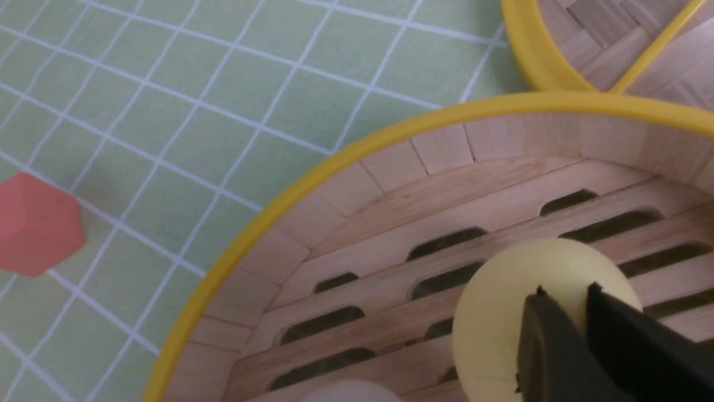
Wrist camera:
range to the spot at (540, 235)	16.9 cm.
range to the spot at (131, 255)	27.6 cm.
range to the spot at (363, 20)	28.2 cm.
range to the spot at (42, 130)	35.0 cm.
range to the spot at (456, 298)	17.0 cm.
range to the spot at (675, 176)	15.8 cm.
